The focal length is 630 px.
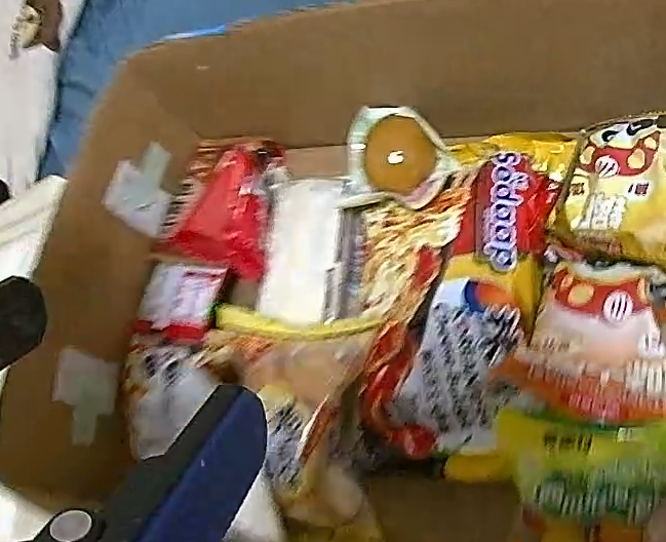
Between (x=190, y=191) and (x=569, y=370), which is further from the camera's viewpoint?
(x=190, y=191)

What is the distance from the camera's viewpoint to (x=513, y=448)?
218 mm

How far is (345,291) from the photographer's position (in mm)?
308

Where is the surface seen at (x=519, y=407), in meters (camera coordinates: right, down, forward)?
(0.066, 0.050, 0.222)

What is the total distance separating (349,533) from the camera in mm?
269

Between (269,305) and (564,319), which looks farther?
(269,305)

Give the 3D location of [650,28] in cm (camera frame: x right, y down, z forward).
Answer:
(13.0, -10.3, 22.9)

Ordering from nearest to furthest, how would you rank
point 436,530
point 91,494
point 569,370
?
1. point 569,370
2. point 436,530
3. point 91,494

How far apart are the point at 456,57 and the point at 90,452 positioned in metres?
0.284

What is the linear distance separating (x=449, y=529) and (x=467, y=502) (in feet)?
0.049

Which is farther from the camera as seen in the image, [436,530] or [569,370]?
[436,530]

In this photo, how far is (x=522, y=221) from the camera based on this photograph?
0.866 ft

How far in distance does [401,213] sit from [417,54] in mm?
76

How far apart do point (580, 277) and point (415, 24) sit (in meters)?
0.135

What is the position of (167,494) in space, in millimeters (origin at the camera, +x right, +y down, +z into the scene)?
(-26, 33, 89)

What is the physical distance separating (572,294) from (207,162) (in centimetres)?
24.0

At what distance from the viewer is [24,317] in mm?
147

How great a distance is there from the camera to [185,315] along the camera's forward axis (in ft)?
1.129

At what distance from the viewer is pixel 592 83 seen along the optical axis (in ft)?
0.887

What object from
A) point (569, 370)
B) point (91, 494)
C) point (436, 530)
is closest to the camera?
point (569, 370)

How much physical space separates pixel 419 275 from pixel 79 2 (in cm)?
109.2

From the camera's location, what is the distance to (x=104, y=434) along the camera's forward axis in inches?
13.38

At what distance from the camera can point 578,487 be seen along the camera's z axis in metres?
0.202
